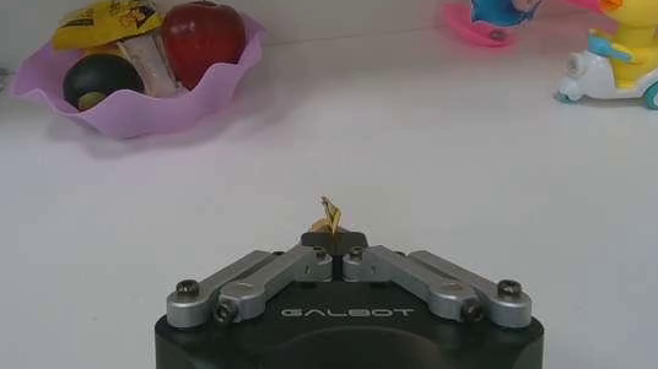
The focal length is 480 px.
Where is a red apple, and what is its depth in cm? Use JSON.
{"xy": [203, 33], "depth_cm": 41.6}
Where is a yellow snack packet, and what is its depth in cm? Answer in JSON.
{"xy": [109, 21], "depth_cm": 42.7}
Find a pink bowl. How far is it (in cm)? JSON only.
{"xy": [129, 114], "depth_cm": 36.9}
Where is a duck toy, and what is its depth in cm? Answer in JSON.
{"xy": [623, 65], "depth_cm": 37.9}
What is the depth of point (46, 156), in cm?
38.9
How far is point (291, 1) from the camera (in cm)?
53.5
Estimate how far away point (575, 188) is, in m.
0.315
